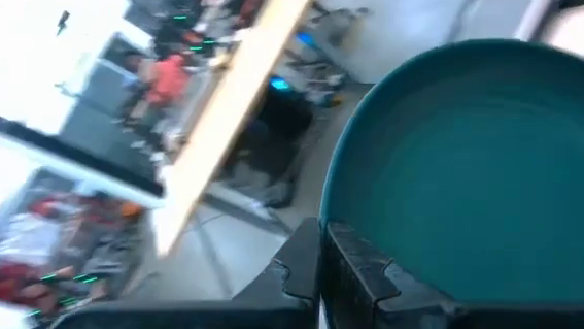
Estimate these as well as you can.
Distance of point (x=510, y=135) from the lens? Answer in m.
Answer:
0.17 m
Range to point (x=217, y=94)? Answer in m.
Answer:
2.21 m
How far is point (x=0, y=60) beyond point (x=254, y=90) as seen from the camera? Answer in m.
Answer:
1.31 m
